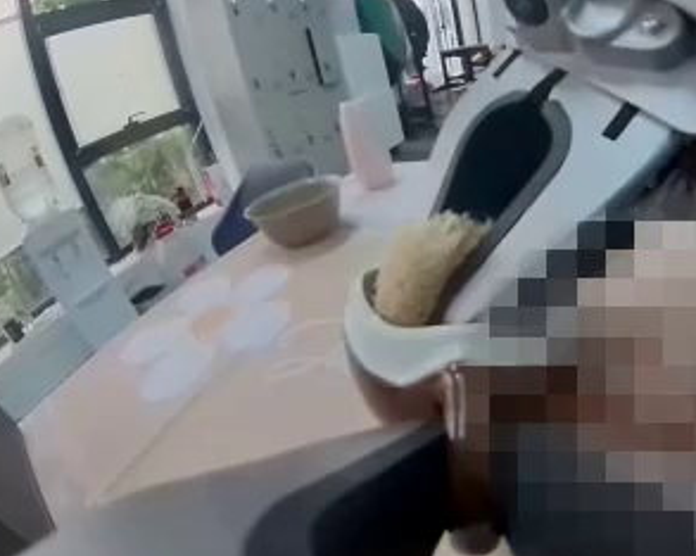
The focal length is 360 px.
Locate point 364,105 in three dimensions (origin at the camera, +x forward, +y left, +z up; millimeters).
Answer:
(458, -13, 231)

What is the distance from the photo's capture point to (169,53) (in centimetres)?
232.3

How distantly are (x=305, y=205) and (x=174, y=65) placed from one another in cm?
274.5

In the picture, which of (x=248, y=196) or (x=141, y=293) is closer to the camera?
(x=248, y=196)

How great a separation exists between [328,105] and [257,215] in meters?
2.372

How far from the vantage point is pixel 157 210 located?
2.321 meters

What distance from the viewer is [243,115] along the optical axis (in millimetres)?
2224

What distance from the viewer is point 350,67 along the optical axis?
2519 millimetres

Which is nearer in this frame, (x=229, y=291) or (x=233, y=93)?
(x=229, y=291)

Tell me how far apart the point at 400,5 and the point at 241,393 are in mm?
3678

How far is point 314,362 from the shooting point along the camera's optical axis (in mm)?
239

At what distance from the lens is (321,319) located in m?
0.276

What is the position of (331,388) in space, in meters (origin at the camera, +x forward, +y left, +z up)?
(0.215, 0.011, -0.065)

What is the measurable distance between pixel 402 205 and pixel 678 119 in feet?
1.186

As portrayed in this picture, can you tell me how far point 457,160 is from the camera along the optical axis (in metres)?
0.129

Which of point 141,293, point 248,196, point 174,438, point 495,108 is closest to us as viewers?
point 495,108

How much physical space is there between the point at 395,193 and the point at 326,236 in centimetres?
11.5

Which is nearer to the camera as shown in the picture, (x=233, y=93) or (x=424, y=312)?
(x=424, y=312)

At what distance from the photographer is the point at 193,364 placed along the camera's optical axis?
0.935ft

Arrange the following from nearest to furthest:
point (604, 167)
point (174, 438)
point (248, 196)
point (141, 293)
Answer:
point (604, 167), point (174, 438), point (248, 196), point (141, 293)

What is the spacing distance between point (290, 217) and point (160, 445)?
0.777 ft

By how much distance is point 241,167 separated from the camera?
2530 mm

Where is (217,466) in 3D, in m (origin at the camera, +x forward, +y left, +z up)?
(0.195, 0.076, -0.102)
